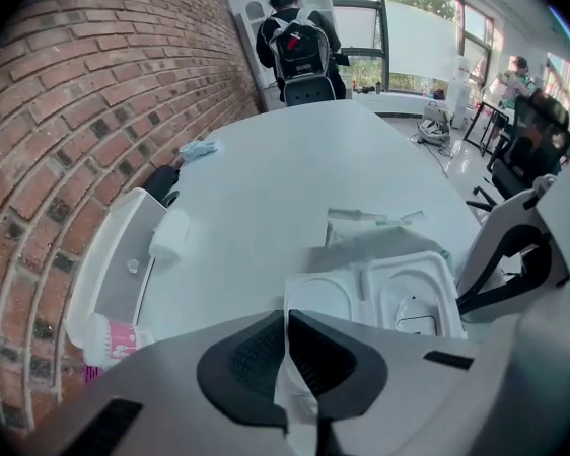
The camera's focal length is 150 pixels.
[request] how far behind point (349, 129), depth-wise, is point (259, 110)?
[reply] ~53.3 inches
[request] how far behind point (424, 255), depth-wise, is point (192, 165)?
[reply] ~11.7 inches
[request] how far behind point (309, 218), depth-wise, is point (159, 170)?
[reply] ~4.9 inches
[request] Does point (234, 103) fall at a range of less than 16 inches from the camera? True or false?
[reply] false
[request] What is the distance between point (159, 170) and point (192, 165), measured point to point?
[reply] ~3.9 inches
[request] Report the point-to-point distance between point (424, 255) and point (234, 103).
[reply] ~53.6 inches
